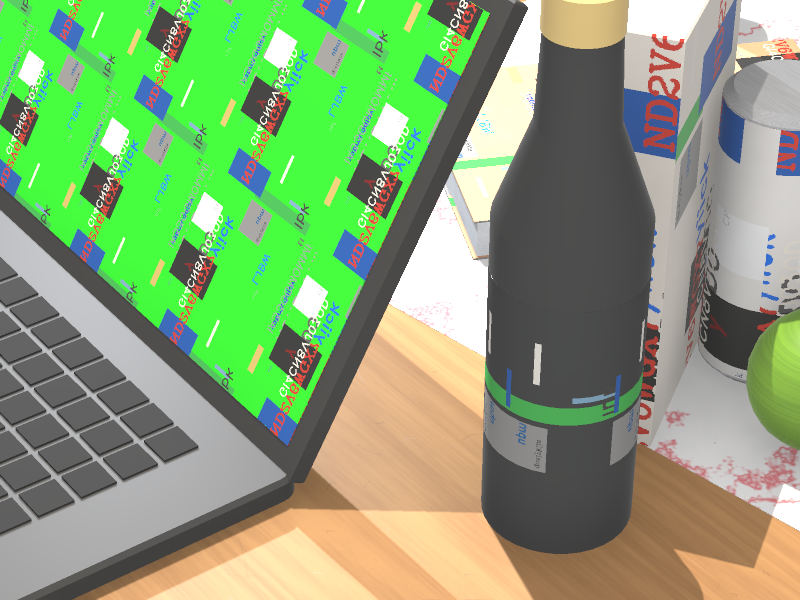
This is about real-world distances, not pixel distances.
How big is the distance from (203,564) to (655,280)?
8.17 inches

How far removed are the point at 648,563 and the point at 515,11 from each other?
218 mm

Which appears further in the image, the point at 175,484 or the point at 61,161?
the point at 61,161

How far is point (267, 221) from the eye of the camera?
904mm

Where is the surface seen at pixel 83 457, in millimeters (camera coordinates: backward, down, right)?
(-885, 63, -127)

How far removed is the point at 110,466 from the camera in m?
0.881

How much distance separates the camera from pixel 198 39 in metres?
0.950

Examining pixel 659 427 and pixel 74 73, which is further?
pixel 74 73

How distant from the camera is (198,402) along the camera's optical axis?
91.6 cm

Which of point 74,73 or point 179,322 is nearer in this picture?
point 179,322

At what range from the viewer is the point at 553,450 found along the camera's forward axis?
32.61 inches

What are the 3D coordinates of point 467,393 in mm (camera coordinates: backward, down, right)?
(-941, 40, 29)

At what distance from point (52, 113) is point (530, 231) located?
318 millimetres

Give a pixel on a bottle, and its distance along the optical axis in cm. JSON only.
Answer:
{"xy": [568, 297], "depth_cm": 78.8}

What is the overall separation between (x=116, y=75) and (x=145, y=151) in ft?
0.144

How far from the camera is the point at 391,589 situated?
0.841 meters

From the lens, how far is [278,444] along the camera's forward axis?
88.3 centimetres

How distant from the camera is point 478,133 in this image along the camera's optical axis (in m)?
1.075
